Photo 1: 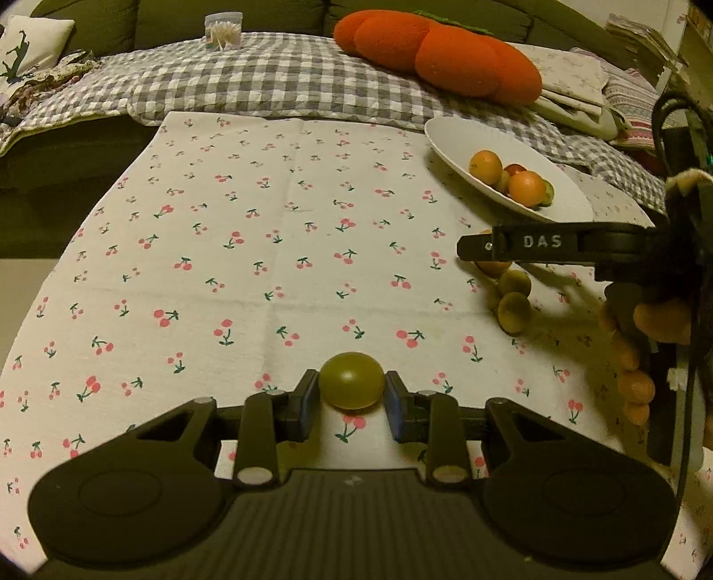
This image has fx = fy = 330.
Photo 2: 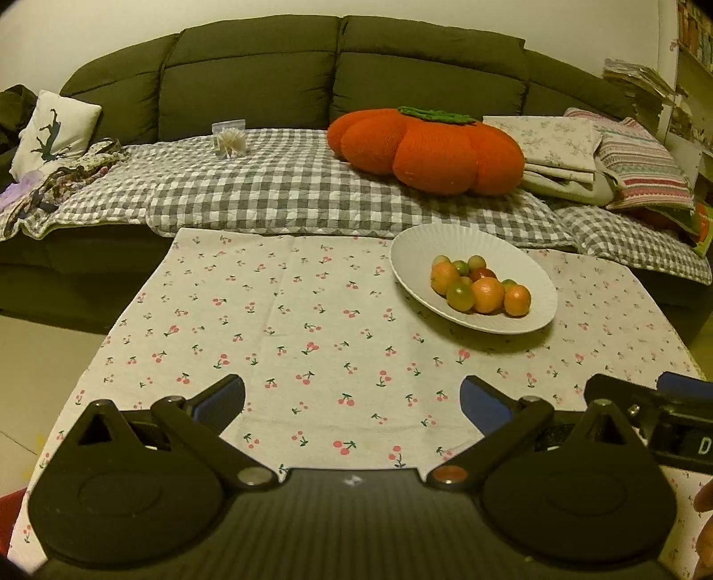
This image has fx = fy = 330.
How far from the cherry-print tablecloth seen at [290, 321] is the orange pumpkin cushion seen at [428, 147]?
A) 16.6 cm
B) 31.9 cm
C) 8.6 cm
B
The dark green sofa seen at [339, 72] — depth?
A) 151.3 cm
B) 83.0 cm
B
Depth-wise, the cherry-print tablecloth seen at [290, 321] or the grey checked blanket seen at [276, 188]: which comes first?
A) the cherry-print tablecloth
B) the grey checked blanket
A
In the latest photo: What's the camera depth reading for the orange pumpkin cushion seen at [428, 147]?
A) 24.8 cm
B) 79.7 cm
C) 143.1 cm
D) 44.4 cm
D
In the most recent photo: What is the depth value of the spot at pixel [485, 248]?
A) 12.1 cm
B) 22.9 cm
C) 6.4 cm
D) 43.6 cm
D
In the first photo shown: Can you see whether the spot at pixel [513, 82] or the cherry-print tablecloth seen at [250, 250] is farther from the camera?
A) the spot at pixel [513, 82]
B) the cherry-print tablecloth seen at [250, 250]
A
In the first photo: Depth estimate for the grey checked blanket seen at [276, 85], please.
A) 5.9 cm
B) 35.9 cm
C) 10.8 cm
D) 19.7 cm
B
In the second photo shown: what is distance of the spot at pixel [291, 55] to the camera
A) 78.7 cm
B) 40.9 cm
A
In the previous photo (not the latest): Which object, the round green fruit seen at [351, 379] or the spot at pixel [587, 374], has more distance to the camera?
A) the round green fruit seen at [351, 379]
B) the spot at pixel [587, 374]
B
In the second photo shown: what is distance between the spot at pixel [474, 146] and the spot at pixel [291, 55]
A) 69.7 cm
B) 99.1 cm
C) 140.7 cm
A
